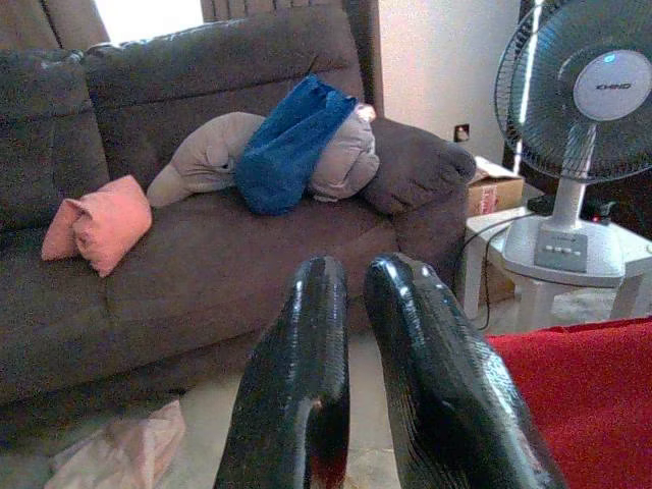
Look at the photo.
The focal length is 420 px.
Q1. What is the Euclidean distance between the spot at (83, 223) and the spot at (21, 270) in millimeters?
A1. About 177 mm.

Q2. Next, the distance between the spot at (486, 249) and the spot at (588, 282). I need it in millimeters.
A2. About 240 mm.

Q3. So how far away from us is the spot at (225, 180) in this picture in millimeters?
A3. About 1177 mm.

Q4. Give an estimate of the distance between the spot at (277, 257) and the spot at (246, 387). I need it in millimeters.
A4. About 879 mm.

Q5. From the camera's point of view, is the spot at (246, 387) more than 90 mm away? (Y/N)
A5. N.

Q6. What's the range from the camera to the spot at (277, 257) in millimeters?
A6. About 936 mm.

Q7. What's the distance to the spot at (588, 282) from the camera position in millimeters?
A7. About 824 mm.

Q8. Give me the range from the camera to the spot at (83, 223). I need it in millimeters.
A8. About 900 mm.

